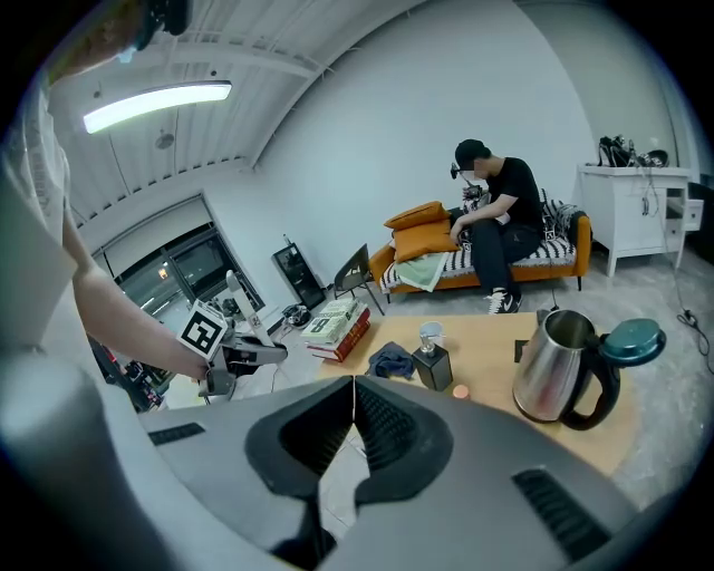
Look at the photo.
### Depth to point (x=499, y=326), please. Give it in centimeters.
43.9 cm

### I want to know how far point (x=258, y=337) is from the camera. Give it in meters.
0.290 m

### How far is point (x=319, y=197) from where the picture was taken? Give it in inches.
85.2 in

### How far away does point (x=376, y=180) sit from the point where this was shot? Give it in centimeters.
167.9 cm

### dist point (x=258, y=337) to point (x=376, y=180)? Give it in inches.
77.4 in

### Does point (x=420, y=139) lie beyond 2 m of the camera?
No

